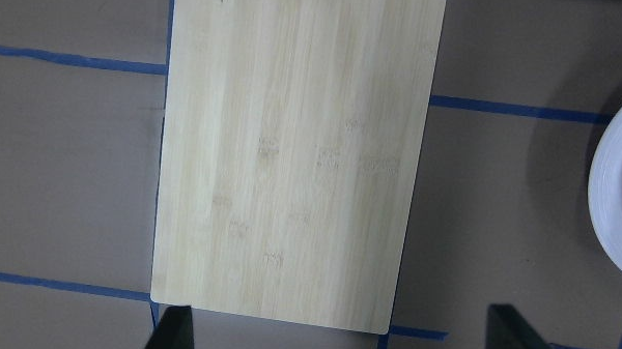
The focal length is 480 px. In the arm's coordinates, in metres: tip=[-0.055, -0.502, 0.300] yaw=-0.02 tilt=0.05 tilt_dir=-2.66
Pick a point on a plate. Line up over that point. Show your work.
Plate: pixel (608, 182)
Spot straight below the gripper: (327, 163)
Offset right in the picture: about 0.248 m
Offset up in the picture: about -0.017 m
Picture right, in the arm's axes = (cos(yaw), sin(yaw)) = (cos(-0.02), sin(-0.02)) = (1.000, -0.020)
Picture up, in the arm's axes = (-sin(yaw), cos(yaw)) = (0.020, 1.000)
Move = offset right * picture right + offset up * picture up = 0.248 * (1.000, -0.020) + (-0.017) * (0.020, 1.000) = (0.248, -0.022) m
Target = tip + move = (-0.055, -0.502) + (0.248, -0.022) = (0.193, -0.524) m
Length of the move = sqrt(0.248^2 + (-0.022)^2) = 0.249 m
Already lined up (within 0.02 m)? 0.249 >= 0.02, so no
